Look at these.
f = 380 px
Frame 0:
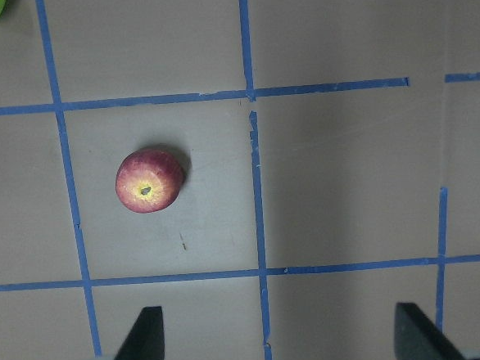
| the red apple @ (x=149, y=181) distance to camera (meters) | 0.42 |
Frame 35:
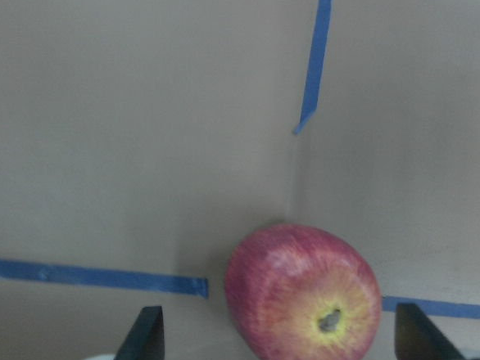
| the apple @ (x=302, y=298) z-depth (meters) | 0.17 |
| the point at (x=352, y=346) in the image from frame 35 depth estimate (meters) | 0.18 |
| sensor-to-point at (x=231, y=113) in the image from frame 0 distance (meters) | 0.47 |
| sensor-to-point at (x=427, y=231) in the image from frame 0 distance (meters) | 0.49 |
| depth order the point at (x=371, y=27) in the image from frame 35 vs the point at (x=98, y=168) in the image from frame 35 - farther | point at (x=371, y=27) in the image from frame 35 |
